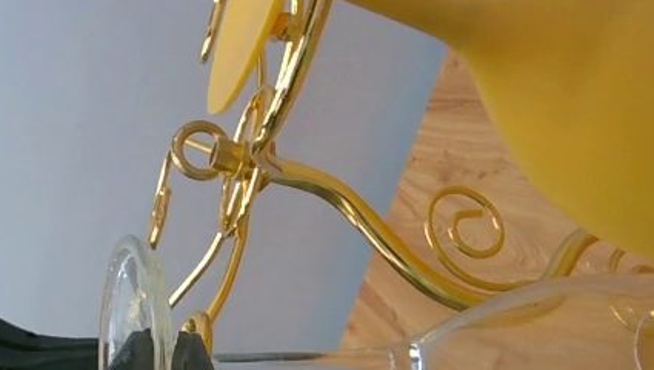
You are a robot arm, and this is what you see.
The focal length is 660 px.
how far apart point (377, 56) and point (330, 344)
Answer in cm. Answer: approx. 39.6 cm
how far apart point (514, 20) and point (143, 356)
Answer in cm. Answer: approx. 11.1 cm
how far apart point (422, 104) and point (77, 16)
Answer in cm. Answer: approx. 45.0 cm
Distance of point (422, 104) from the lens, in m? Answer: approx. 0.914 m
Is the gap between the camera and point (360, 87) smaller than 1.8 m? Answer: yes
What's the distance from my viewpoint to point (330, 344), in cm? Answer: approx. 94.6 cm
